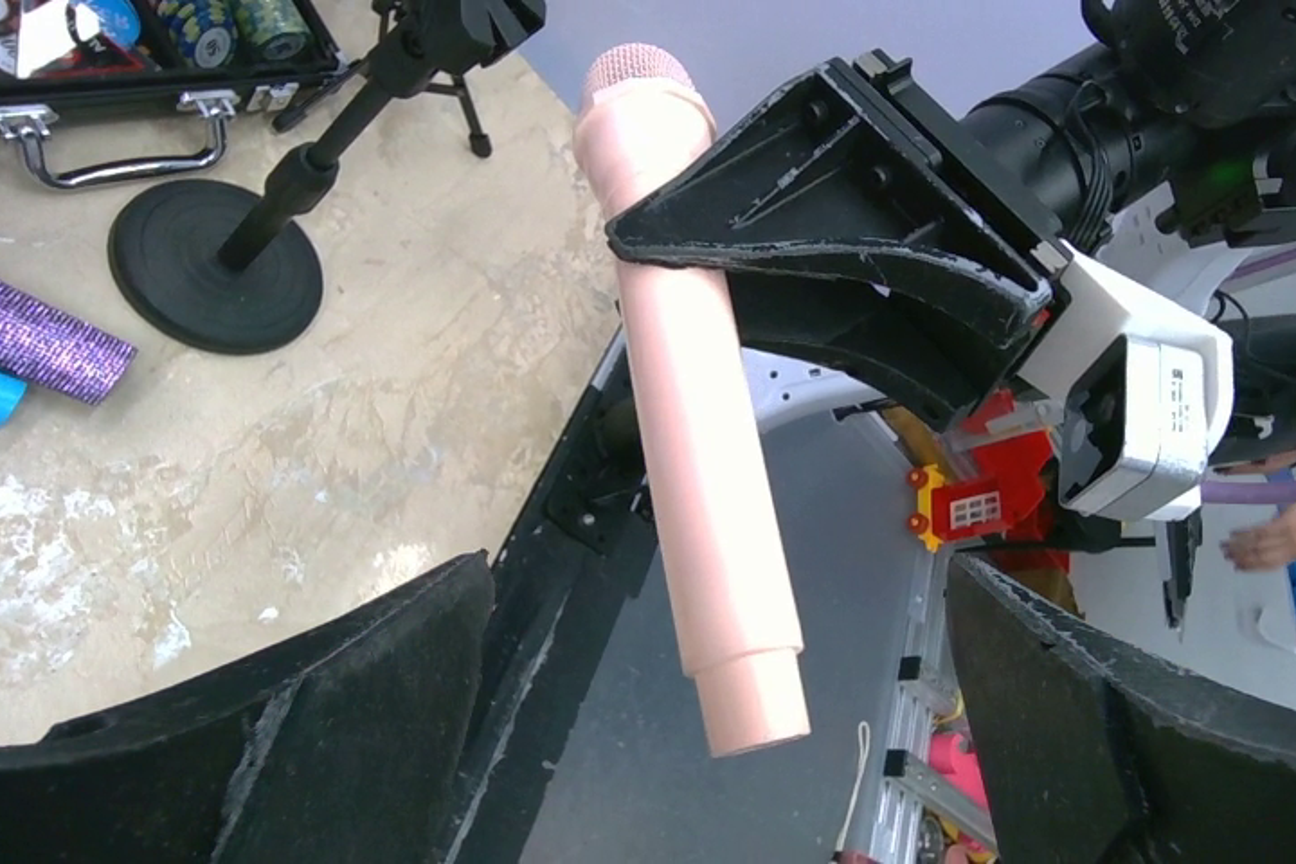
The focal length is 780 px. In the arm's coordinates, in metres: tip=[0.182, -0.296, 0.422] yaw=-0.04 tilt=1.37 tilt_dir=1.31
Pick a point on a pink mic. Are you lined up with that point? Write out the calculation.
Pink mic: pixel (643, 134)
Where the gripper would land, going straight down: (163, 703)
Gap right in the image ≈ 0.007 m
Gap up in the image ≈ 0.146 m
Image right, in the arm's axes = (cos(yaw), sin(yaw)) = (cos(-0.04), sin(-0.04)) = (0.999, -0.040)
Image up, in the arm's axes = (-sin(yaw), cos(yaw)) = (0.040, 0.999)
Move = gap right * image right + gap up * image up = 0.007 * (0.999, -0.040) + 0.146 * (0.040, 0.999) = (0.013, 0.146) m
Target = tip + move = (0.182, -0.296) + (0.013, 0.146) = (0.195, -0.150) m
Length of the move = sqrt(0.013^2 + 0.146^2) = 0.147 m
Lined up (within 0.02 m)? 0.147 >= 0.02, so no
